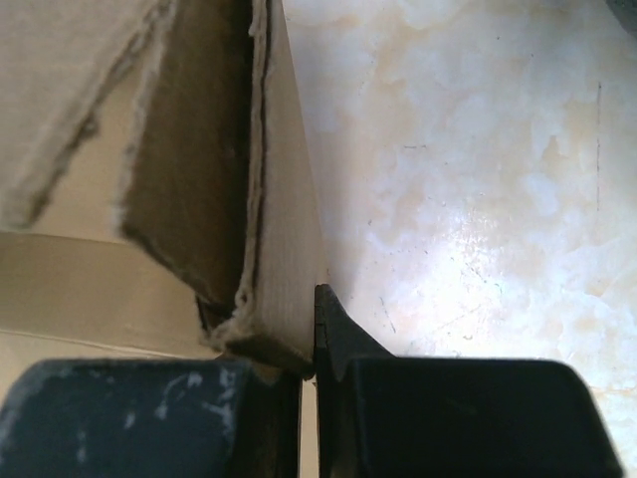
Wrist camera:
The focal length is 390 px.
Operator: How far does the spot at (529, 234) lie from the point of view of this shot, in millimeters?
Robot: Close to 217 millimeters.
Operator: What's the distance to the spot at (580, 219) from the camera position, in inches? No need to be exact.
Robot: It's about 8 inches away.
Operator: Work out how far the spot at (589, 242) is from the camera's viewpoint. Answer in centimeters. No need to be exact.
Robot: Maybe 21 centimeters.
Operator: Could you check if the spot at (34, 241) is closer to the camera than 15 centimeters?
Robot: nope
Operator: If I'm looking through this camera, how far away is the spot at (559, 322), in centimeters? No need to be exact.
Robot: It's roughly 22 centimeters from the lens.
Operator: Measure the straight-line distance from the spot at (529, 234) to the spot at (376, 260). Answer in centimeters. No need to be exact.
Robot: It comes to 9 centimeters.
